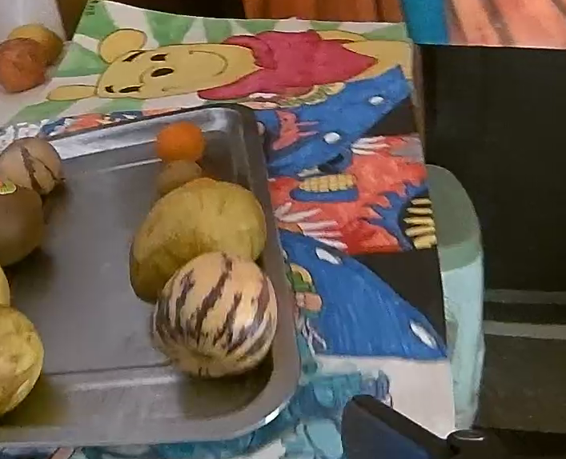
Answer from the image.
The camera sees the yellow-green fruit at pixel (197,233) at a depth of 26 centimetres.
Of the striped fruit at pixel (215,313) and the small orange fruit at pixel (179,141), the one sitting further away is the small orange fruit.
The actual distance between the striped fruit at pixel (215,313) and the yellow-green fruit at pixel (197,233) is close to 5 centimetres.
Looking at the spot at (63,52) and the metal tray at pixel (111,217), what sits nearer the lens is the metal tray at pixel (111,217).
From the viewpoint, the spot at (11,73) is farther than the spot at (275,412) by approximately 36 centimetres.
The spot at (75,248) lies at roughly 34 centimetres from the camera.
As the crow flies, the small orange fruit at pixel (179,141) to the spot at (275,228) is 12 centimetres.
